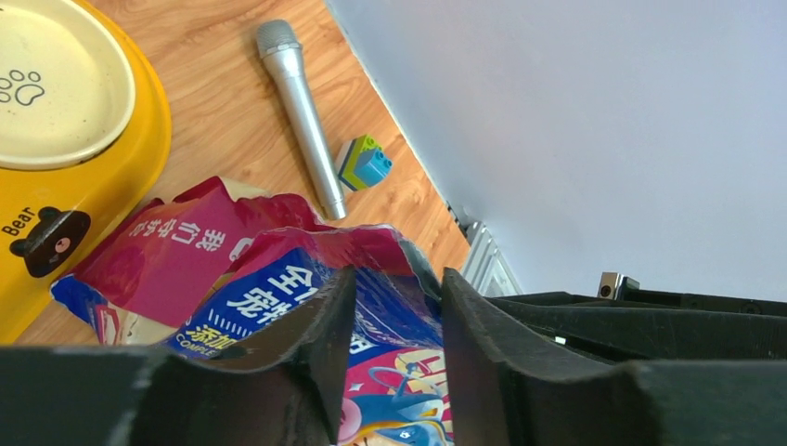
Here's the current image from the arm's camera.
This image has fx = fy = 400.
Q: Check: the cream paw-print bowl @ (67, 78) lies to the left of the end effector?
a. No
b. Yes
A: b. Yes
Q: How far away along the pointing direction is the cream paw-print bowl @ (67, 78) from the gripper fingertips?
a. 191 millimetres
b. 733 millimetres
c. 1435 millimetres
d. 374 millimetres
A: a. 191 millimetres
